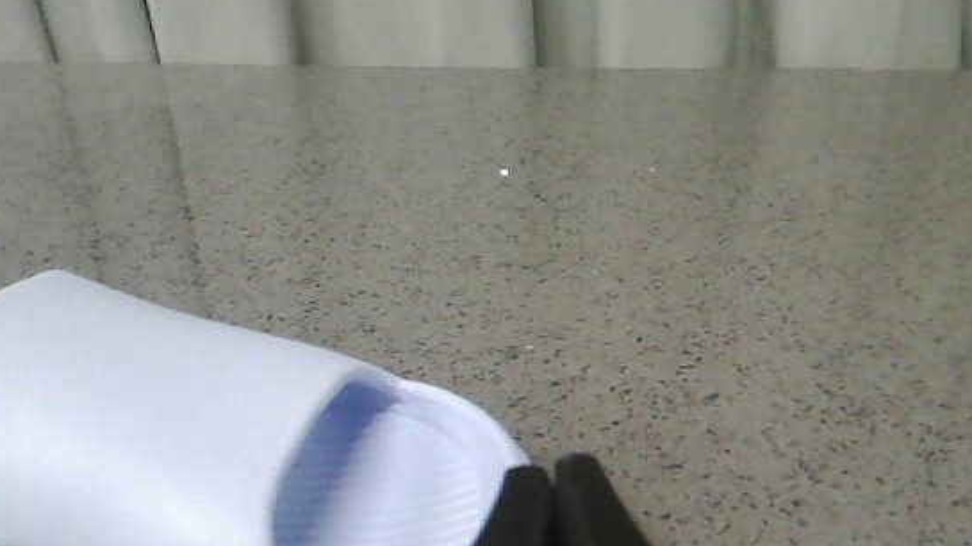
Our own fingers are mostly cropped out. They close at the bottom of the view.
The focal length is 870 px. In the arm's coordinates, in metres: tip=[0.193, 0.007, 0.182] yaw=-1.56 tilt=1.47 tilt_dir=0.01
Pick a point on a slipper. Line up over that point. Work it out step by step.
Slipper: at (223, 512)
Where the gripper would land: below the picture
Error right in the picture ≈ -0.061 m
Error up in the picture ≈ 0.035 m
Picture right, in the arm's axes = (cos(yaw), sin(yaw)) = (cos(-1.56), sin(-1.56)) = (0.011, -1.000)
Picture up, in the arm's axes = (-sin(yaw), cos(yaw)) = (1.000, 0.011)
Move = error right × picture right + error up × picture up = -0.061 × (0.011, -1.000) + 0.035 × (1.000, 0.011) = (0.034, 0.061) m
New position = tip + move = (0.193, 0.007) + (0.034, 0.061) = (0.227, 0.068) m
Length of the move = √(0.034² + 0.061²) = 0.070 m
Lined up before moving (within 0.02 m)? 0.070 ≥ 0.02, so no
